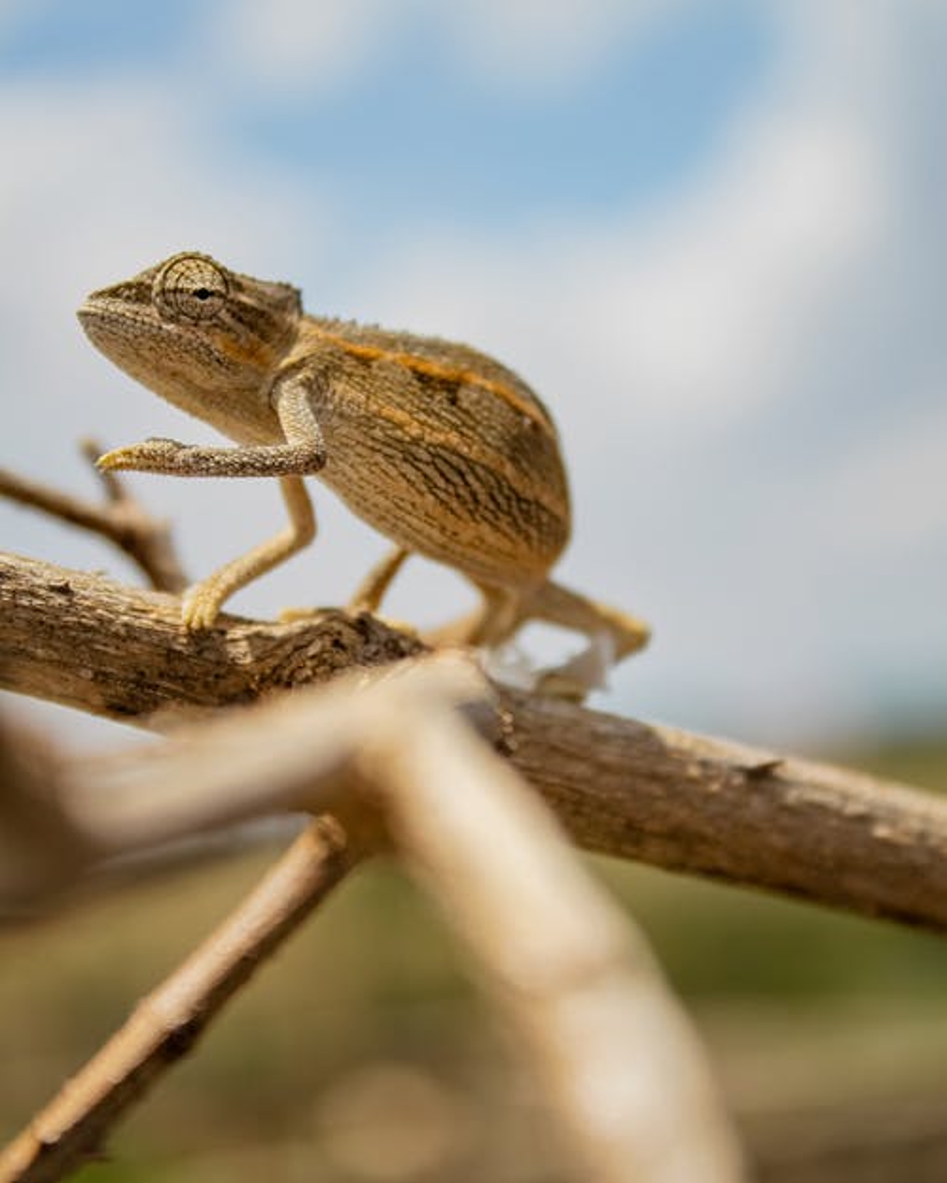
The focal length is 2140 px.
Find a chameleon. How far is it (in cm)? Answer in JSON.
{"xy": [357, 440], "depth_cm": 23.0}
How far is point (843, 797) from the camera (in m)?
0.241
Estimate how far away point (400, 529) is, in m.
0.233
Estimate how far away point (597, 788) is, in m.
0.226
